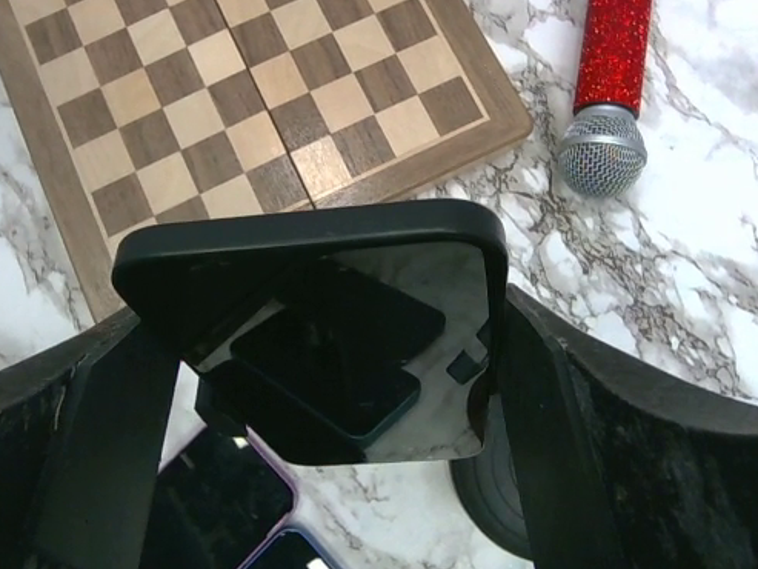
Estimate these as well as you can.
Which half, bottom or top, does the chessboard seen at column 229, row 28 occupy after the frame is given a three-quarter turn anticlockwise? top
Gripper yanks the phone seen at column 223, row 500 sideways, camera view: which way does it go, right or left? right
